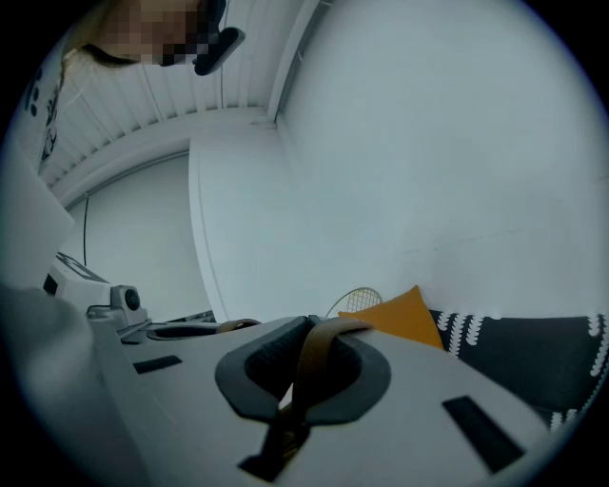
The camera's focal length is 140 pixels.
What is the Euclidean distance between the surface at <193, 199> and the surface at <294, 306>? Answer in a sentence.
I'd say 1.397 metres.
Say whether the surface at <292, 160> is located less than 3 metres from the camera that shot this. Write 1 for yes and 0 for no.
1
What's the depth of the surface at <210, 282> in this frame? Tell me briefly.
About 1.106 metres.
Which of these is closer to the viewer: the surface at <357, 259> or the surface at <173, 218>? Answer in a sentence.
The surface at <357, 259> is nearer the lens.
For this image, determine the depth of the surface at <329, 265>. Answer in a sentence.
Its depth is about 1.180 metres.
